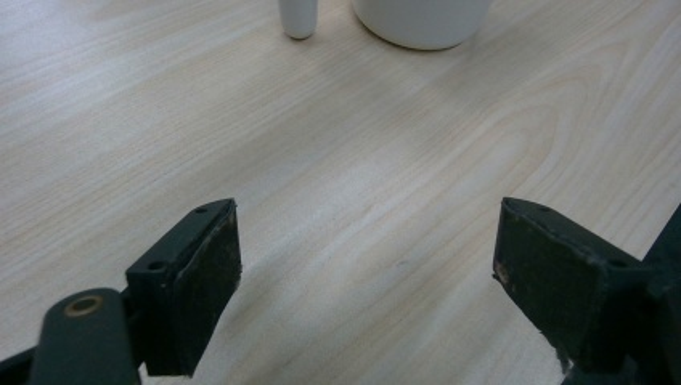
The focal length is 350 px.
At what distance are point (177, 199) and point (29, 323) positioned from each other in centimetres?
5.5

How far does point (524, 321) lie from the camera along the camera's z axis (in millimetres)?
115

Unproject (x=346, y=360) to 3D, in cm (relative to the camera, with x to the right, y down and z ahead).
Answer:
(0.2, 5.1, 10.6)

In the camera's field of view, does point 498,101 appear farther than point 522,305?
Yes

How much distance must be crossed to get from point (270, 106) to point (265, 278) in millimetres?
75

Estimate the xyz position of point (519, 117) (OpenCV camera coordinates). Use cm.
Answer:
(8.2, -3.4, 15.9)

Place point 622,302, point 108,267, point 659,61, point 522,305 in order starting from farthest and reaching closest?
point 659,61 > point 108,267 > point 522,305 > point 622,302

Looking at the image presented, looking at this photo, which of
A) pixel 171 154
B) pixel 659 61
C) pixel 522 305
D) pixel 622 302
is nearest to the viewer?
pixel 622 302

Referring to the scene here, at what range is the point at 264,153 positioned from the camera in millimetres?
139

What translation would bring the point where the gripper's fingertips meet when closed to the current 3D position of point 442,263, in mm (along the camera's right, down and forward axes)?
(26, 18, 9)

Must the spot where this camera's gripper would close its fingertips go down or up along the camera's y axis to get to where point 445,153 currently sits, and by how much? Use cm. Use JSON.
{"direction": "up", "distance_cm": 2.4}

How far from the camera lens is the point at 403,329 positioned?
111 mm

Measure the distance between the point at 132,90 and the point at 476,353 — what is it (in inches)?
6.62

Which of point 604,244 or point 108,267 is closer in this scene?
point 604,244

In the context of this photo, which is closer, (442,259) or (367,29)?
(442,259)

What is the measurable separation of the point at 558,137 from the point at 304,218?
0.119 m

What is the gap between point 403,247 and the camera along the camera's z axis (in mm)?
124

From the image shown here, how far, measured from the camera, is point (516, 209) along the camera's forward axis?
0.082 m

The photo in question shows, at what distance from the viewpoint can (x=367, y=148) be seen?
14.4 cm

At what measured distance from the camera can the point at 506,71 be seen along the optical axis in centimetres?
17.4

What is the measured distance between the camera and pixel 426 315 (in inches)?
4.49

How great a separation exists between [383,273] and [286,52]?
11.5cm

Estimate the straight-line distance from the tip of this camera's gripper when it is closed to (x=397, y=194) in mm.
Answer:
25

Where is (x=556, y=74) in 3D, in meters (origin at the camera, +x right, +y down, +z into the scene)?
(0.109, -0.060, 0.175)

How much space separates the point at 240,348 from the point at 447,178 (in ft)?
0.318

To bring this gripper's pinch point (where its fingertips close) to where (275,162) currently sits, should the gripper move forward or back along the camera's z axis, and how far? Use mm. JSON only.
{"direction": "forward", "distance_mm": 24}

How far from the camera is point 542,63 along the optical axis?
0.585ft
